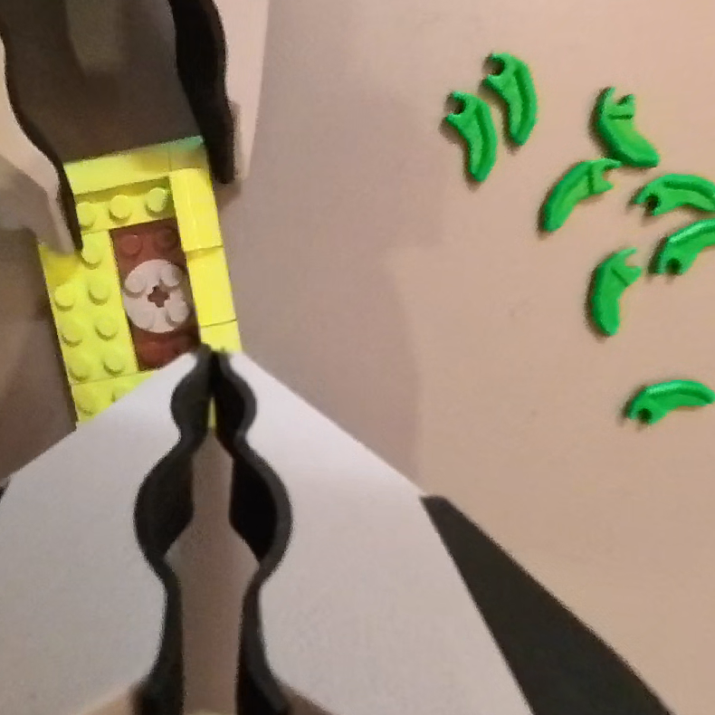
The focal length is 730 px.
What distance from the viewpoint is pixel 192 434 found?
0.123 metres

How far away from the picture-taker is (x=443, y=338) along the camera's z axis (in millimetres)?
175

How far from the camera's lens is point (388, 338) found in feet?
0.569

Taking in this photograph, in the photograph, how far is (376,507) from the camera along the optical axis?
0.307 feet

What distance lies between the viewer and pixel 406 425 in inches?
6.96

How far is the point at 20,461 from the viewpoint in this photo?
163 mm

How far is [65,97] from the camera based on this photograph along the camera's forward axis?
15.5cm

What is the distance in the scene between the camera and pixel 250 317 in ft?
0.550
